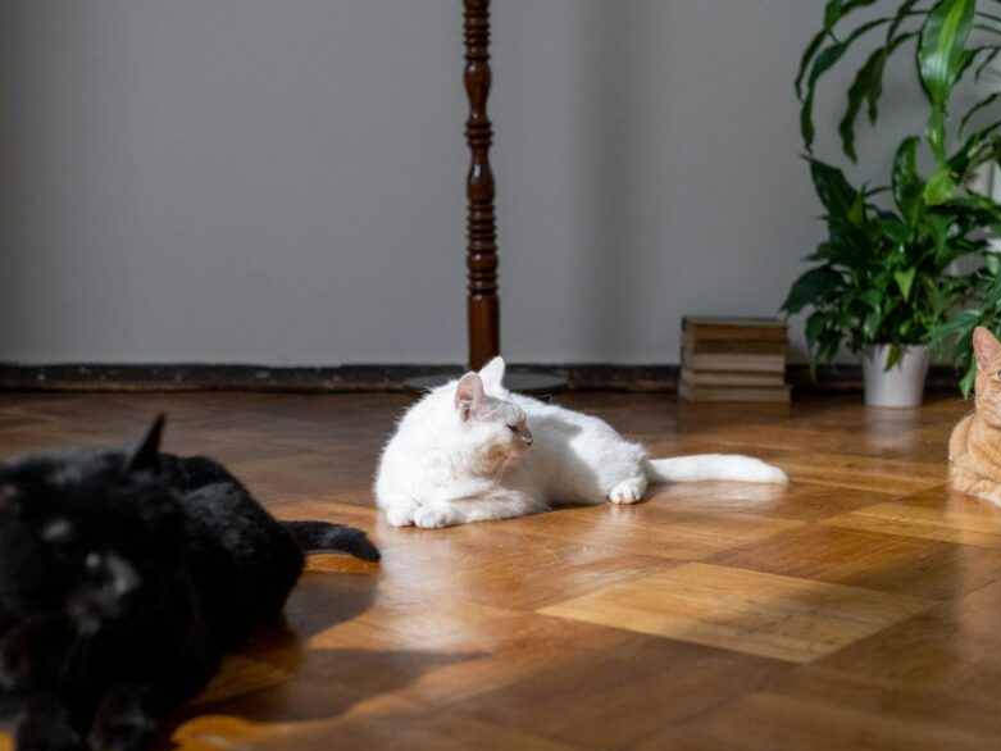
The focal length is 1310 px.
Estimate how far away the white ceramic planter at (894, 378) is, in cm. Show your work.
Edge pixels: (862, 365), (929, 365)
Real span: about 19.8 cm
Apparent span = 929 - 862 = 67 px
Depth = focal length * real span / apparent span = 1310 * 19.8 / 67 = 387.1 cm
